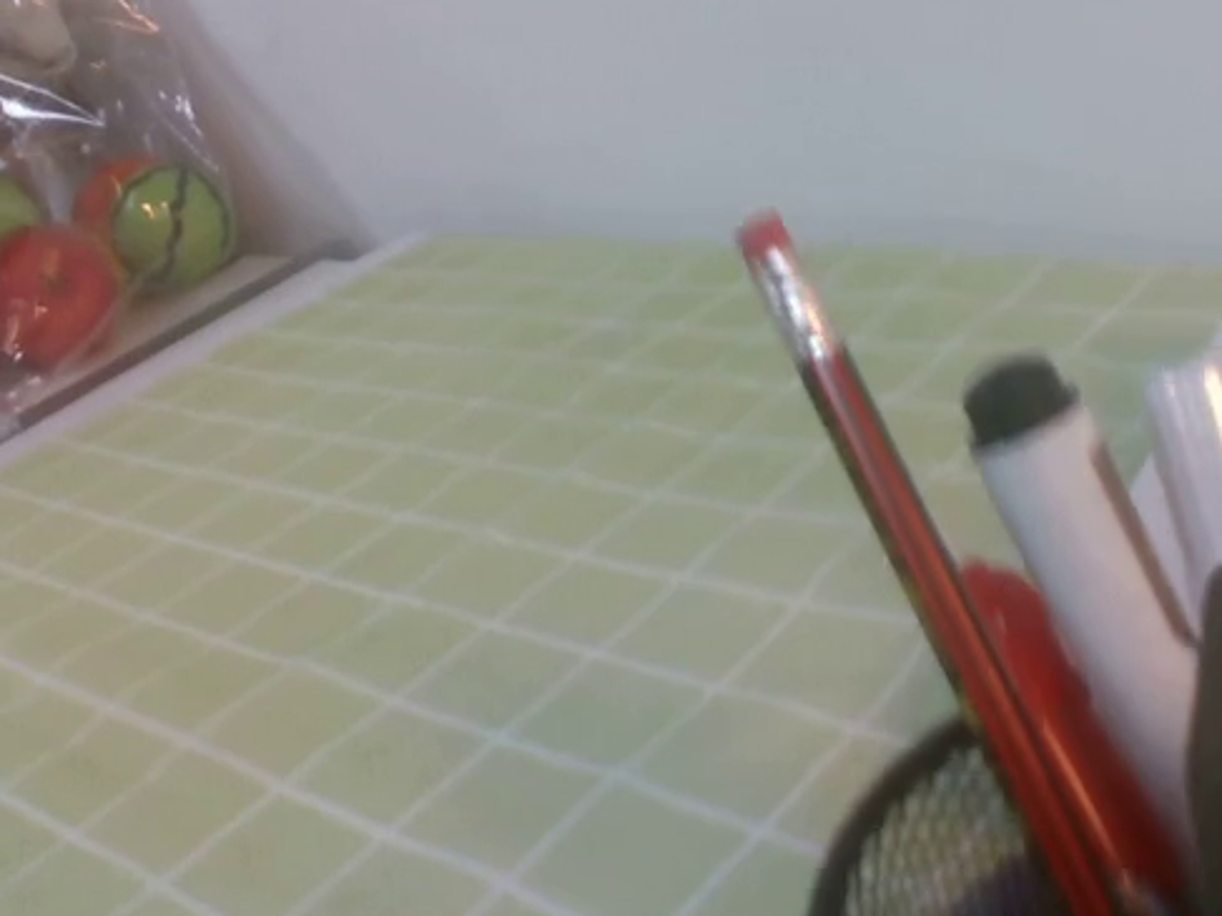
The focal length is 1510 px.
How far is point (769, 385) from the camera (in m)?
0.579
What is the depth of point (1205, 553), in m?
0.202
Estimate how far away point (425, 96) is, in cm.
84.0
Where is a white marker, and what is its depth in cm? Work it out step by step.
Position in the image: (1040, 450)
Endpoints: (1057, 624), (1162, 576)
Apparent size = sqrt((1162 - 1057)^2 + (624 - 576)^2) = 115 px
True size ≈ 1.5 cm
Depth = focal length * true size / apparent size = 1510 * 1.5 / 115 = 19.7 cm
